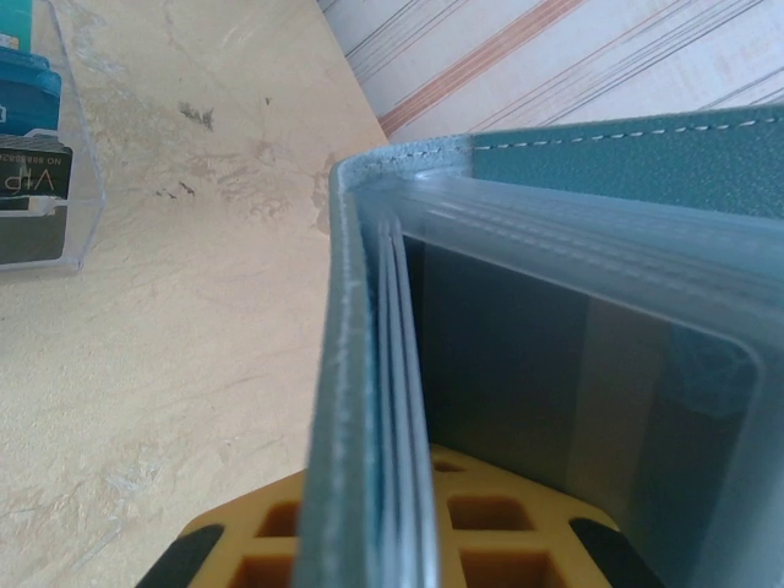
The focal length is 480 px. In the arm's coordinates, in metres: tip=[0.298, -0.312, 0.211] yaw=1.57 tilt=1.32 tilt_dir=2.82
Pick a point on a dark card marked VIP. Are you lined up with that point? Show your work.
Dark card marked VIP: at (31, 184)
Where the gripper would land if lowered vertically: (9, 576)
Offset right in the picture ≈ -0.074 m (measured parallel to the ground, though from here the point appears right of the landing spot)
Offset up in the picture ≈ 0.137 m
Picture right, in the arm's axes = (cos(yaw), sin(yaw)) = (cos(1.57), sin(1.57)) = (0.001, 1.000)
Picture up, in the arm's axes = (-sin(yaw), cos(yaw)) = (-1.000, 0.001)
Move = offset right × picture right + offset up × picture up = -0.074 × (0.001, 1.000) + 0.137 × (-1.000, 0.001) = (-0.137, -0.074) m
New position = tip + move = (0.298, -0.312) + (-0.137, -0.074) = (0.161, -0.386) m
Distance to move = √((-0.137)² + (-0.074)²) = 0.156 m
Lined up (within 0.02 m)? 0.156 ≥ 0.02, so no
